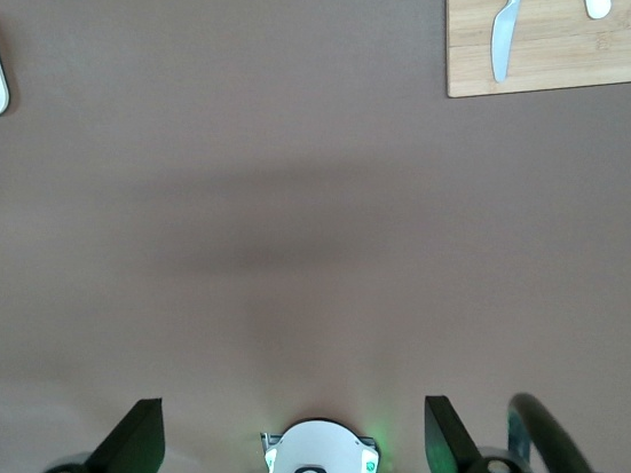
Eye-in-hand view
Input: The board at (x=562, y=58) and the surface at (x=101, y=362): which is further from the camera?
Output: surface at (x=101, y=362)
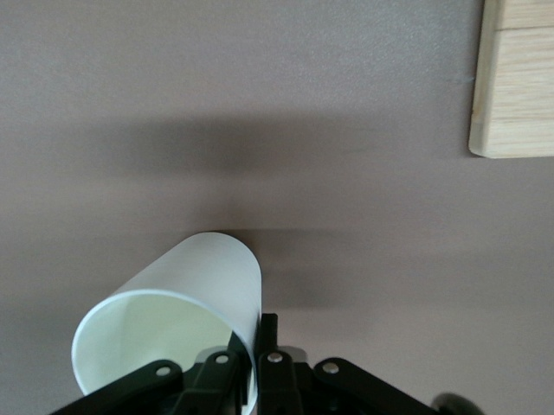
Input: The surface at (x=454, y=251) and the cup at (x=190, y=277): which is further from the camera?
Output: surface at (x=454, y=251)
